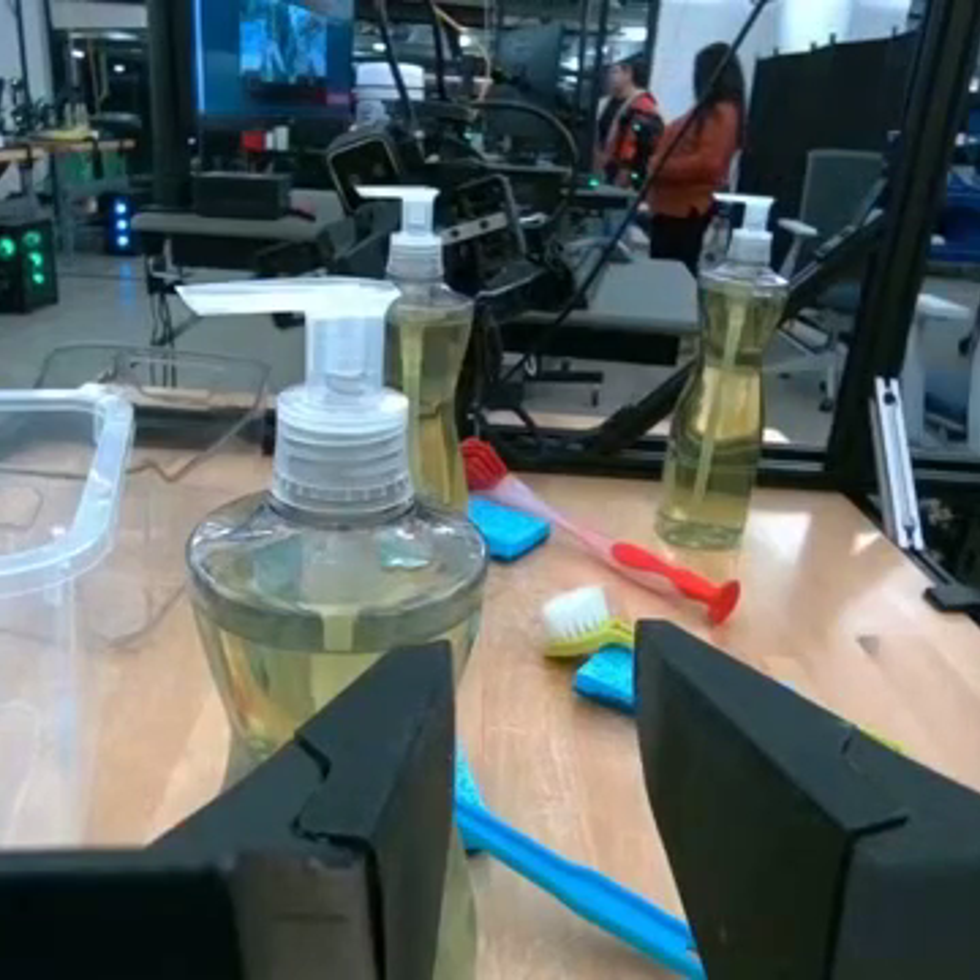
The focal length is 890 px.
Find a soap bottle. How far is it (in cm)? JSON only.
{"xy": [714, 426], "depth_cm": 63.6}
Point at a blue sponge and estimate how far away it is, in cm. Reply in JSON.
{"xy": [515, 532], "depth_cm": 63.4}
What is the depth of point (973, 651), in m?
0.54
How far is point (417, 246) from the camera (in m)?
0.45
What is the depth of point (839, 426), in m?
0.78
